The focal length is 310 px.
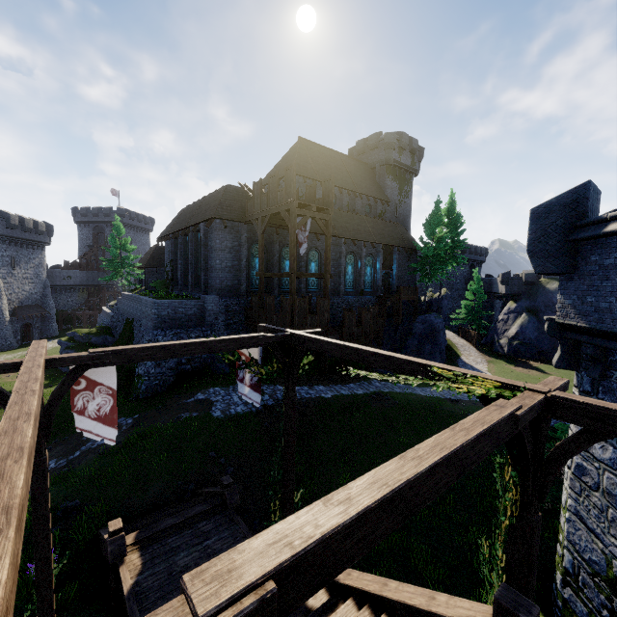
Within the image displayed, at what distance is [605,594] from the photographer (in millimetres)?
7207

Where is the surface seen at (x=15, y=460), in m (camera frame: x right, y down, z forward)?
(-2.30, 1.19, 2.42)

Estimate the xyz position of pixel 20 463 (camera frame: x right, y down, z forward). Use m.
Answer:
(-2.23, 1.20, 2.39)

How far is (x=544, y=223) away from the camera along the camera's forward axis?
27.2ft

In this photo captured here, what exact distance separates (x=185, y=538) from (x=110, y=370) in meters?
5.08

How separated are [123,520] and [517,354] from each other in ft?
150

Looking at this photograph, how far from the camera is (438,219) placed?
35.7 m

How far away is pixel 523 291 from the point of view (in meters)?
45.1

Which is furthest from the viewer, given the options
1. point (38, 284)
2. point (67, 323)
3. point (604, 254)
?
point (67, 323)

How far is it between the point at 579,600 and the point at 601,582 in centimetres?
116

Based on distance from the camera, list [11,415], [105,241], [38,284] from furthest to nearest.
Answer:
1. [105,241]
2. [38,284]
3. [11,415]

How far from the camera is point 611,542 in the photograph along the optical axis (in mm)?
7102

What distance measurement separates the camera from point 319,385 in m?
19.6

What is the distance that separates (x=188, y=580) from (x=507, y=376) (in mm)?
38253

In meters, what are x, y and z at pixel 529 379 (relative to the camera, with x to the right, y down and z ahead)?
(22.73, 7.28, 31.69)

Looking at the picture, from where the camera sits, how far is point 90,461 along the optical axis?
42.2ft

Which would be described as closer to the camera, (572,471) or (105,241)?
(572,471)

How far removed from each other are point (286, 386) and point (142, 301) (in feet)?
58.6

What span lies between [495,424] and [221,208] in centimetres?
2336

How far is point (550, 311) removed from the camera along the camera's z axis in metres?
40.8

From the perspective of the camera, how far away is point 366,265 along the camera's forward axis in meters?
34.1

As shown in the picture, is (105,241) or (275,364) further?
(105,241)

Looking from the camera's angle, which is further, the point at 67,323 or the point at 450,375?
the point at 67,323
